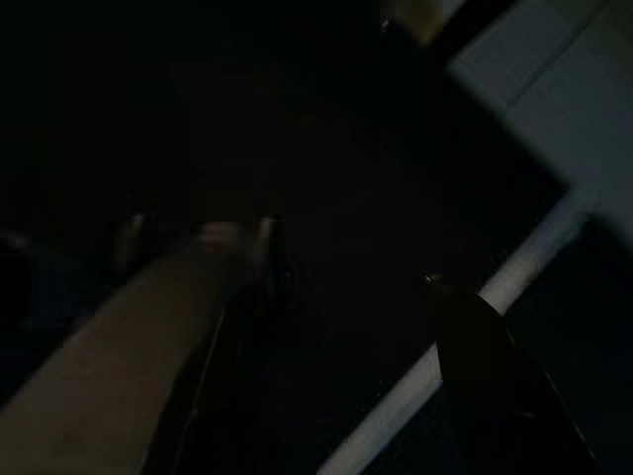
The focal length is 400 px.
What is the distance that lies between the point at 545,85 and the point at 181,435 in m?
0.770

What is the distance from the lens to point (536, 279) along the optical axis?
69.1 cm

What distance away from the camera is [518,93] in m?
0.661

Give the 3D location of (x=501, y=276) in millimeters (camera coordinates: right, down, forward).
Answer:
(323, 82, 690)

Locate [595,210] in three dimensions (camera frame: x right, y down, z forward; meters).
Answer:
(0.479, -0.033, 0.678)

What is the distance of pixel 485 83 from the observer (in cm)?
65.9

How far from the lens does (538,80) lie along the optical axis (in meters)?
0.659

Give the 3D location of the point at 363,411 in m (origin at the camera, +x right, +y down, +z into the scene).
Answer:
(0.087, 0.329, 0.720)

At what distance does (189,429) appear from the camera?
65mm

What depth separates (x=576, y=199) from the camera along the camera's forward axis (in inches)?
26.60

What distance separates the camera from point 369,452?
28.78 inches

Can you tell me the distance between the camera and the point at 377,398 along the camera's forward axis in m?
0.717

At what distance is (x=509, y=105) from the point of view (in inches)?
26.11
